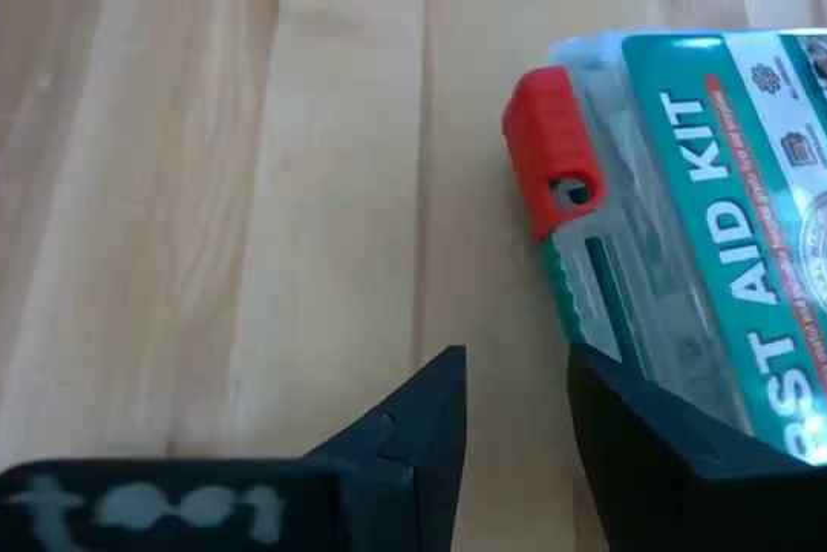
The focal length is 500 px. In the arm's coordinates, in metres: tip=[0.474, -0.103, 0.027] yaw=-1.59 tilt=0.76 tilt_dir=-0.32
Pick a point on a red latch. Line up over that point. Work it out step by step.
Red latch: pixel (550, 138)
Spot straight below the gripper: (484, 388)
Error right in the picture ~ 0.003 m
Error up in the picture ~ 0.051 m
Picture right, in the arm's axes = (cos(yaw), sin(yaw)) = (cos(-1.59), sin(-1.59)) = (-0.019, -1.000)
Picture up, in the arm's axes = (-sin(yaw), cos(yaw)) = (1.000, -0.019)
Move = error right * picture right + error up * picture up = 0.003 * (-0.019, -1.000) + 0.051 * (1.000, -0.019) = (0.051, -0.004) m
New position = tip + move = (0.474, -0.103) + (0.051, -0.004) = (0.525, -0.107) m
Distance to move = sqrt(0.051**2 + (-0.004)**2) = 0.051 m
Already lined up (within 0.02 m)? 0.051 >= 0.02, so no
